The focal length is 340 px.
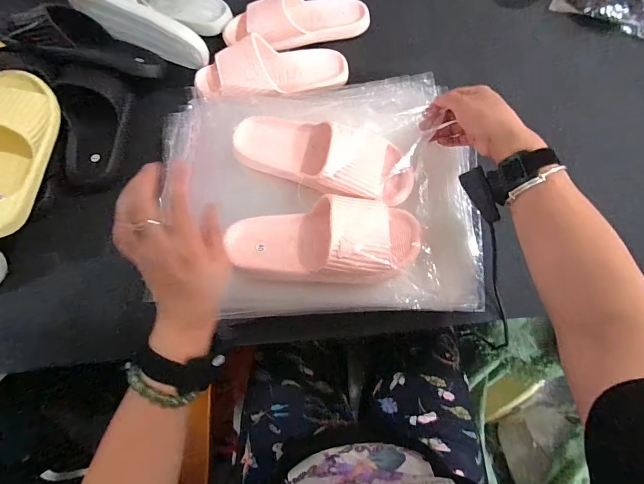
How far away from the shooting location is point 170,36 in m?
0.581

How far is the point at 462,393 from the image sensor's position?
0.586 m

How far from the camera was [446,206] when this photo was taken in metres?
0.480

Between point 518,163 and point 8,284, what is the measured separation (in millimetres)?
722

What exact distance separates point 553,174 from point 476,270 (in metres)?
0.155

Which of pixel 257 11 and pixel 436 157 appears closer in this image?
pixel 436 157

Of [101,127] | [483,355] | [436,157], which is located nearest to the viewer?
[436,157]

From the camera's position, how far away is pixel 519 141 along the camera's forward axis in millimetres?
373

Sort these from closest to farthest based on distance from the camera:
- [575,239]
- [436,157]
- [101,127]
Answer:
1. [575,239]
2. [436,157]
3. [101,127]

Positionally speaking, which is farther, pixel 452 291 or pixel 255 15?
pixel 255 15

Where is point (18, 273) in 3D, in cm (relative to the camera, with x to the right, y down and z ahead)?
(-45.9, 4.8, 52.0)

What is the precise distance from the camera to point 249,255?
0.443 m

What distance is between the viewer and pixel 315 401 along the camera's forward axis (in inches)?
23.20

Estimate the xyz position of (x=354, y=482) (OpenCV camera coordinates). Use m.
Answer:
(0.029, 0.214, 0.306)

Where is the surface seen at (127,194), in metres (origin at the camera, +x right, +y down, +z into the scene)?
(-0.173, -0.042, 0.306)

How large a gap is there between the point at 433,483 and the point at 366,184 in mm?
328

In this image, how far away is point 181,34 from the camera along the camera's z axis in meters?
0.575

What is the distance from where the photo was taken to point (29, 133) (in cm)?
48.3

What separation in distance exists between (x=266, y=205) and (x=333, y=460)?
1.078ft

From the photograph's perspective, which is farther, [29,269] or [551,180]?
[29,269]

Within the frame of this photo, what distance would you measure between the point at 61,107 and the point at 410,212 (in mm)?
561

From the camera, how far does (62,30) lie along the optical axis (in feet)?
1.833

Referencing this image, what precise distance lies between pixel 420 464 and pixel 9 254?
2.022 ft
